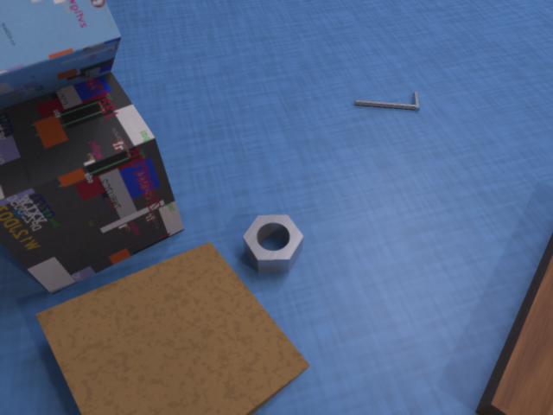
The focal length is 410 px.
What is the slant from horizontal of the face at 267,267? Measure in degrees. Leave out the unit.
90
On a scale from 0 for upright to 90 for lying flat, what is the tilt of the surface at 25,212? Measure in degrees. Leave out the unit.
0
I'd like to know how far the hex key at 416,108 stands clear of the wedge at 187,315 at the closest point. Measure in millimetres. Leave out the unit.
174
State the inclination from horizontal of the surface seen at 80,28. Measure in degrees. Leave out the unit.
50
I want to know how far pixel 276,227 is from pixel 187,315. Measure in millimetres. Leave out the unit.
75
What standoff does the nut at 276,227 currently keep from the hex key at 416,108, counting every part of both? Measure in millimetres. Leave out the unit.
139
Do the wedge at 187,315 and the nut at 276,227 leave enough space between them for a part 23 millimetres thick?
No
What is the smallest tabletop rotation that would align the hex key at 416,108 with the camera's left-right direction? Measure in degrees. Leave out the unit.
7
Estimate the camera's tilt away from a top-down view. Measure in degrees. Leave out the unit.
37
